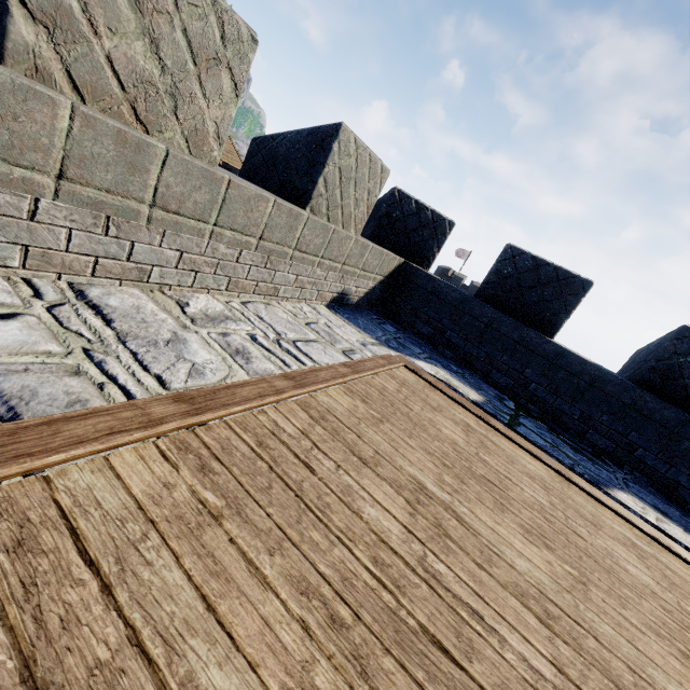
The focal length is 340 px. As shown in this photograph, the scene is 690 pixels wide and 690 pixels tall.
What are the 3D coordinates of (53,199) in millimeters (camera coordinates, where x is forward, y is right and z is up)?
(1954, -1652, 821)

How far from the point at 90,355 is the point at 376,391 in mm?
2083

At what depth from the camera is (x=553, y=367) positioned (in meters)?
5.02

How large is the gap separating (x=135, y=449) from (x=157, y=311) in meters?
1.36

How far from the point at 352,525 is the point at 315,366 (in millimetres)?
1513

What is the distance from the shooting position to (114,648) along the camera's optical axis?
857 mm

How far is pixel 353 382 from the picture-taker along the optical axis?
9.80 ft

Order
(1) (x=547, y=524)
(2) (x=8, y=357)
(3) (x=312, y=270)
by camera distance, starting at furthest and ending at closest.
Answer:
(3) (x=312, y=270)
(1) (x=547, y=524)
(2) (x=8, y=357)

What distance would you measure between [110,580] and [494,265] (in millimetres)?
5881

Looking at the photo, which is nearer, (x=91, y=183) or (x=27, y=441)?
(x=27, y=441)

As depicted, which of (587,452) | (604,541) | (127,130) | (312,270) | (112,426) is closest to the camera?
(112,426)

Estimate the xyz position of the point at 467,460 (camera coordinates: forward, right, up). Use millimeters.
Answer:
(2699, 957, -907)

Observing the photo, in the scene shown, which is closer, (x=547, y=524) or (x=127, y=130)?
(x=127, y=130)

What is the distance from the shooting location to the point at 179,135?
2.52 metres

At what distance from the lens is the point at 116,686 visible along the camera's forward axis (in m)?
0.80

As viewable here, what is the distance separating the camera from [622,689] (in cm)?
149

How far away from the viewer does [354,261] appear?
15.8ft

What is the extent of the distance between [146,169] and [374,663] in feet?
9.14

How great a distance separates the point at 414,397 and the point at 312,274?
6.43 feet

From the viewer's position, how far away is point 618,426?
4.68 metres

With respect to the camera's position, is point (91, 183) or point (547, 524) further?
point (547, 524)

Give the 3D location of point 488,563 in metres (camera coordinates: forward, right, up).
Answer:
(1.77, 0.74, -1.12)

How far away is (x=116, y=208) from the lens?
7.29 feet
